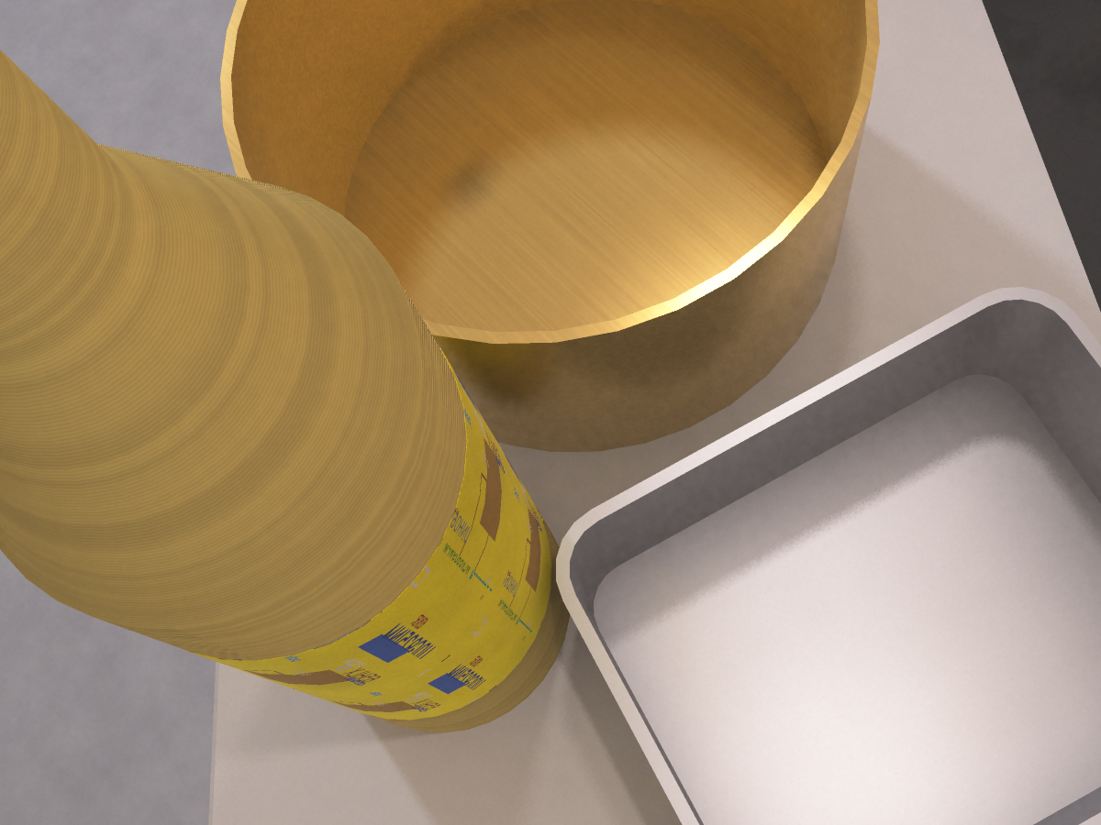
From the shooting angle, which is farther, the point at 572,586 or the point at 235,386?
the point at 572,586

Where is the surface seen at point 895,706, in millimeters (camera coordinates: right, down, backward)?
(95, 80, -346)

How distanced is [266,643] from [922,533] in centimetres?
21.4

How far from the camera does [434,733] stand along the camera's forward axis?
364 mm

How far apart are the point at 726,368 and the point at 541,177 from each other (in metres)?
0.10

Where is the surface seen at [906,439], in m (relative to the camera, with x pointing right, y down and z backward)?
(0.104, 0.008, -0.369)

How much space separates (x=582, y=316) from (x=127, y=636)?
3.571 ft

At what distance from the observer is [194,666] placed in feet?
4.34

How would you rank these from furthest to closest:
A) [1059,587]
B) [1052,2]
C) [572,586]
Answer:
[1052,2] > [1059,587] > [572,586]

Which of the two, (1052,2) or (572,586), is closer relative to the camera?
(572,586)

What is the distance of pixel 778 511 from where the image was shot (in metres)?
0.37

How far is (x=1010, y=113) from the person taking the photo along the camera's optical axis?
1.319 feet

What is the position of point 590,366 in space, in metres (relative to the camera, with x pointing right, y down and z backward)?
(0.010, -0.011, -0.313)

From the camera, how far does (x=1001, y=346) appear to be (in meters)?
0.35

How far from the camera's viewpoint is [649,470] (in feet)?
1.25

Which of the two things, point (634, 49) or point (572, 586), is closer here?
point (572, 586)

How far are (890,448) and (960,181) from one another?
0.302 feet

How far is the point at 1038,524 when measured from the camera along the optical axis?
35.6 cm

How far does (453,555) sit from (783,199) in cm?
20.9

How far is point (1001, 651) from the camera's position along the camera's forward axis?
347 millimetres

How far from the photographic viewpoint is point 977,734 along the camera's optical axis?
0.34m

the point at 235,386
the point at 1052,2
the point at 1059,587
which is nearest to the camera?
the point at 235,386

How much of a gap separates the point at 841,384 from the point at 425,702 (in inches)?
5.14
